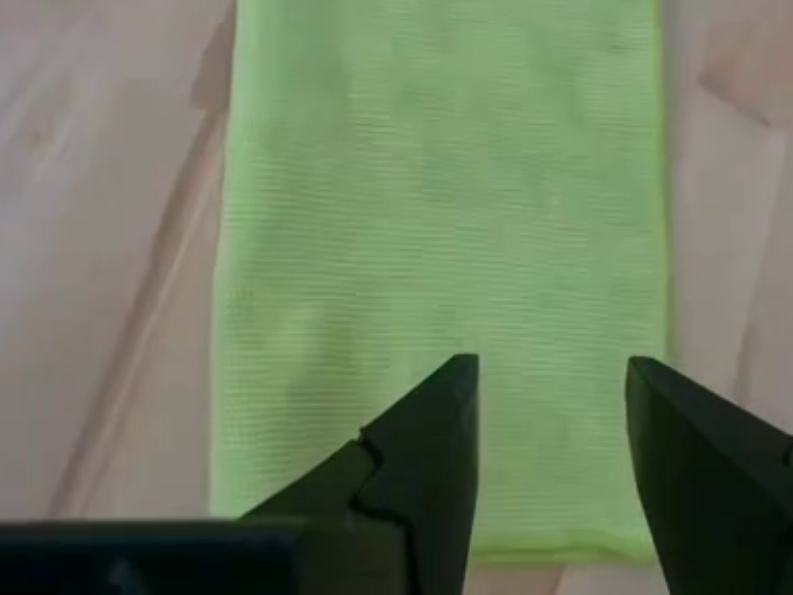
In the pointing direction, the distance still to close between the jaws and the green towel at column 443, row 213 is 11 centimetres.
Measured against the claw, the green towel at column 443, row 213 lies left.
